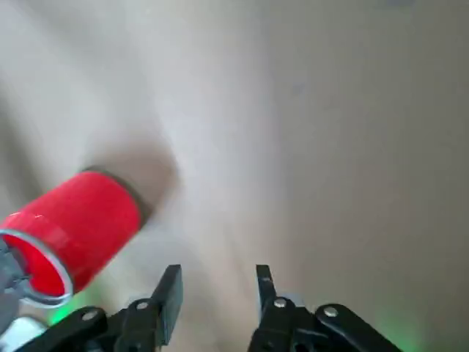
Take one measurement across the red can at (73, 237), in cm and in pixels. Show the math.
Real size ~ 17.0 cm
Edge pixels: (46, 193), (96, 274)
Size in pixels = sqrt((96 - 46)**2 + (274 - 193)**2) = 95 px
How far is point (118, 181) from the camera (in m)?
0.60
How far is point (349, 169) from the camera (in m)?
0.46
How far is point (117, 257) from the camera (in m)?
0.71
